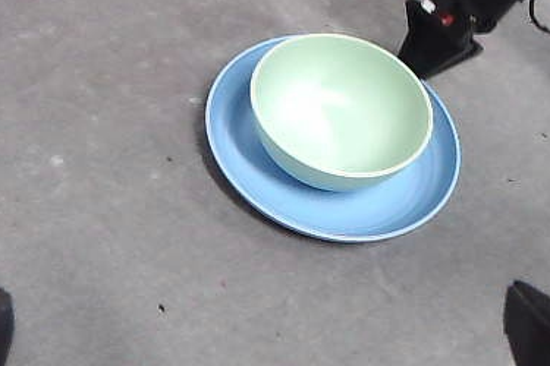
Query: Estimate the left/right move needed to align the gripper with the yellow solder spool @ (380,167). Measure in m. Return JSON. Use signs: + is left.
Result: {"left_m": null}
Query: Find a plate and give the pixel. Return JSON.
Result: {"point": [288, 202]}
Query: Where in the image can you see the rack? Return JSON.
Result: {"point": null}
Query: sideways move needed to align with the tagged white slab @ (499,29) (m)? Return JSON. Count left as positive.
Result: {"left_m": null}
